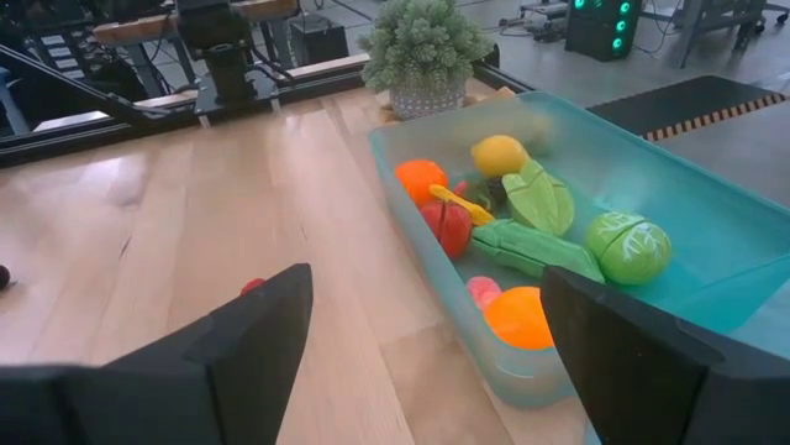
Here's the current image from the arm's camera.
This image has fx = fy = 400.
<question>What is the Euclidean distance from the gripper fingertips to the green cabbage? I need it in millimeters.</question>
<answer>198 mm</answer>
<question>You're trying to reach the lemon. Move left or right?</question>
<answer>Right</answer>
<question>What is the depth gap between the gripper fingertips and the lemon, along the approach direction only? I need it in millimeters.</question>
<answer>270 mm</answer>
